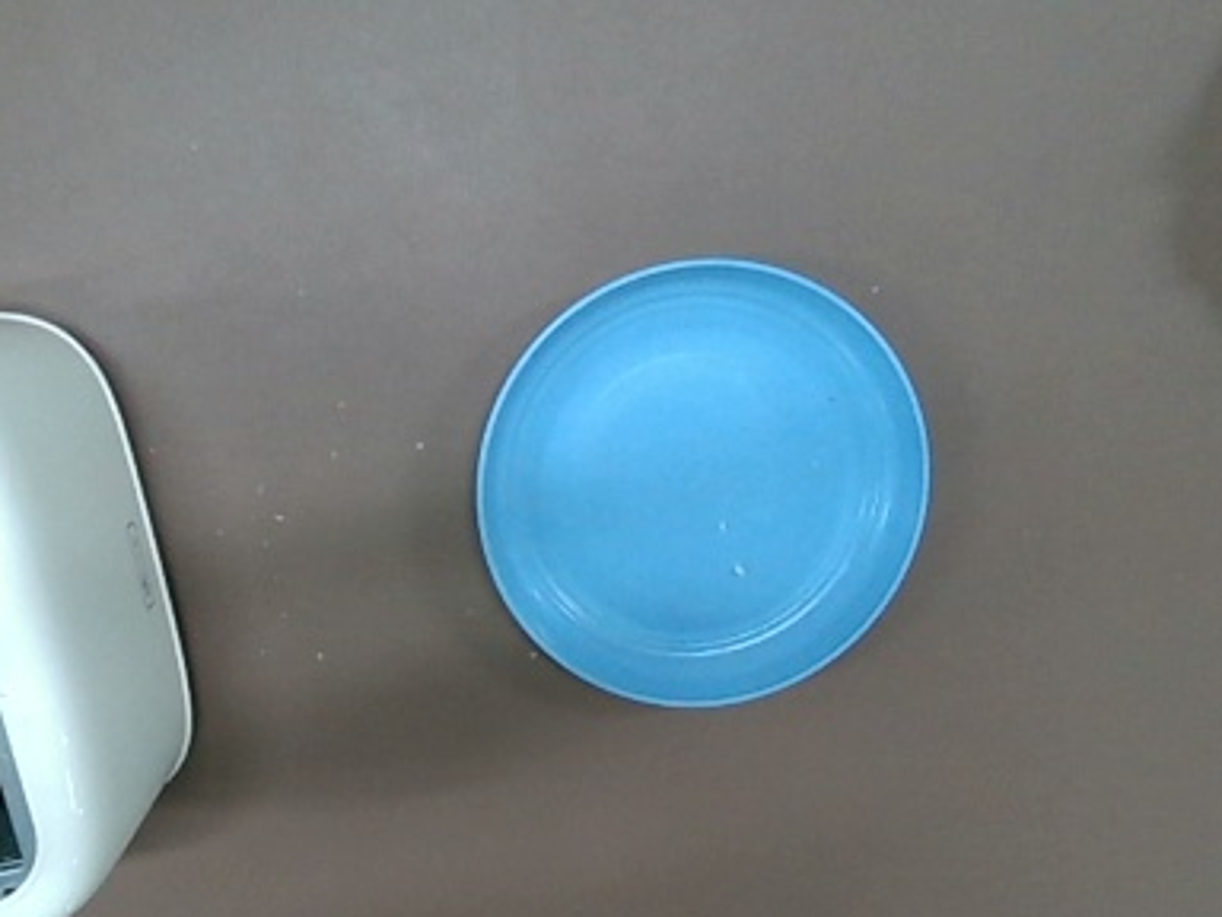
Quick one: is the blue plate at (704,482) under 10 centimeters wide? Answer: No
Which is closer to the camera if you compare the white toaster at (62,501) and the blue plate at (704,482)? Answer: The white toaster
